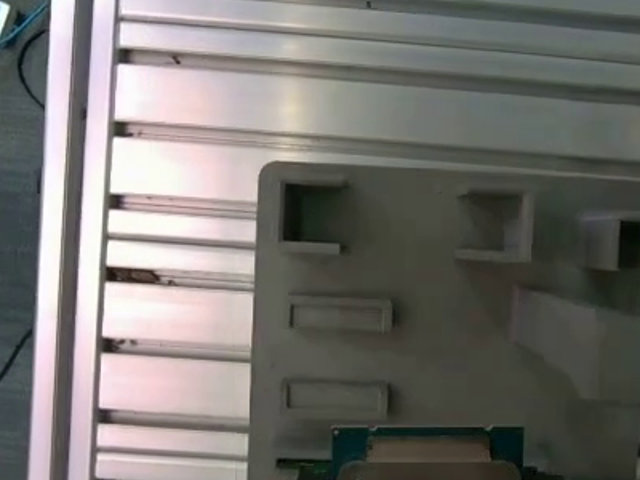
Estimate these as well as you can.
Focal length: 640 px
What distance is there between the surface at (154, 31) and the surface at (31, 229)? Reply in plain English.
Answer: I get 94.3 centimetres.
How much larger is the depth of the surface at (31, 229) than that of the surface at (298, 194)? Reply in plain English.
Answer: Close to 85.7 centimetres.
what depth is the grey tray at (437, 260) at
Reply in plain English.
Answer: Roughly 33.9 centimetres.
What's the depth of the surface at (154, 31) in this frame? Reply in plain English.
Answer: Estimated at 35.5 centimetres.
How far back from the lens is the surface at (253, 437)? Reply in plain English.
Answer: Roughly 34.8 centimetres from the viewpoint.
